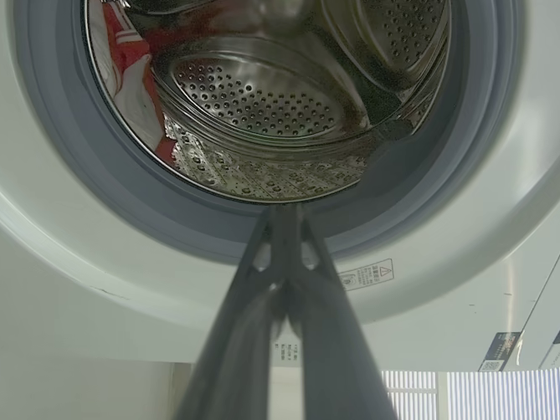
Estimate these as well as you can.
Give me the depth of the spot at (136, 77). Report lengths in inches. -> 21.4 in
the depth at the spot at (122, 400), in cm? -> 121.0 cm
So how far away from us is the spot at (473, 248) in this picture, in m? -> 0.358 m
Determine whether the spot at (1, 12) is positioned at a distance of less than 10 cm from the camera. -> no
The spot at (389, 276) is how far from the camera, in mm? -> 392 mm
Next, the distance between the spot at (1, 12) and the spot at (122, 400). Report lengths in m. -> 1.181 m
